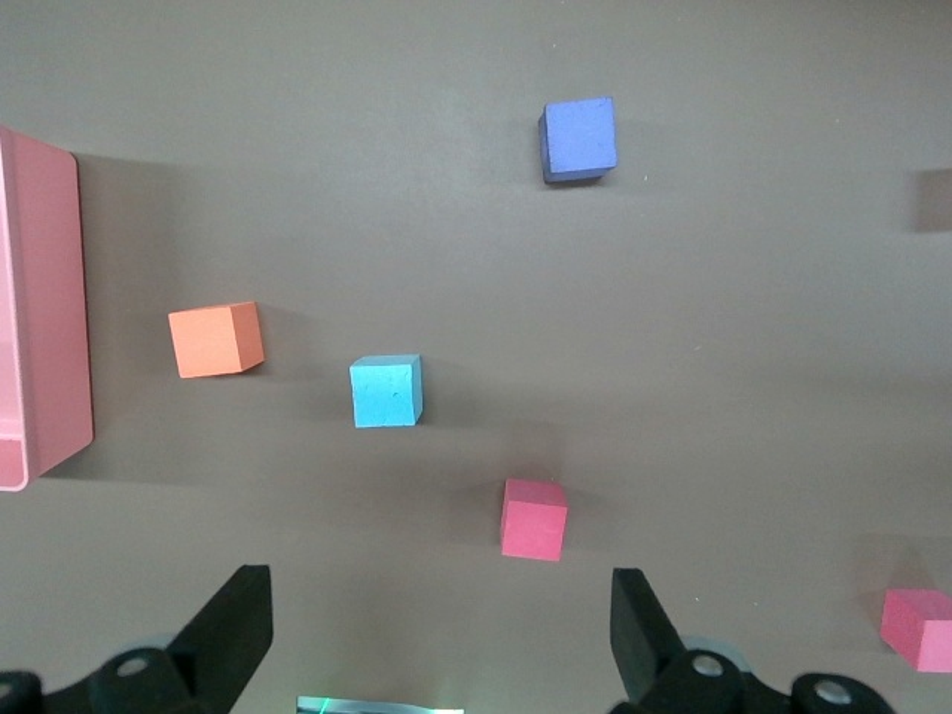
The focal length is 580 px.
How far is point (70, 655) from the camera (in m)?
0.665
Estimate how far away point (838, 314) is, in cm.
58.7
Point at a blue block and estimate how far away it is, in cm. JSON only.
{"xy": [576, 130], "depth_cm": 50.1}
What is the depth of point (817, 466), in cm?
61.7
